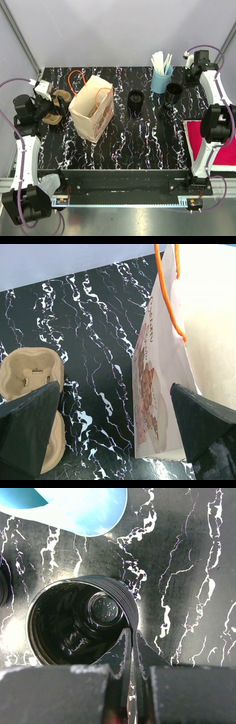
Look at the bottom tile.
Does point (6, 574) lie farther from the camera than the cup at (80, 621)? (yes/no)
yes
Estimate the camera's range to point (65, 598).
around 7.4 inches
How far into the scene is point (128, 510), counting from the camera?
around 10.3 inches
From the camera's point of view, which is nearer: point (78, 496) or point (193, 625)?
point (78, 496)
